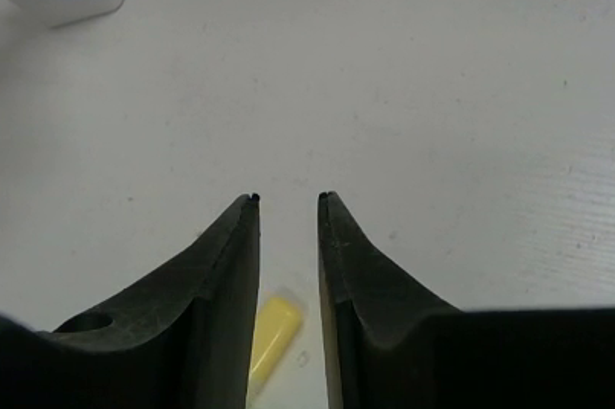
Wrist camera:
Estimate how far from the lens the yellow cap near [278, 321] is. Reply in plain English.
Answer: The camera is 0.331 metres from the yellow cap near [278, 321].
If the gripper were to line up with the yellow cap near [278, 321], would it shift left or right? Reply in plain English.
Answer: Left, no doubt.
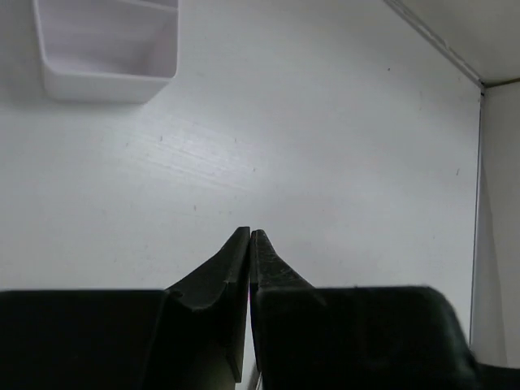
Estimate how far from the lens the container near [109, 50] is. Reply in plain English.
Answer: The camera is 0.277 metres from the container near [109, 50].
If the gripper were to line up with the container near [109, 50], would it shift left or right? Reply in plain English.
Answer: Left, no doubt.
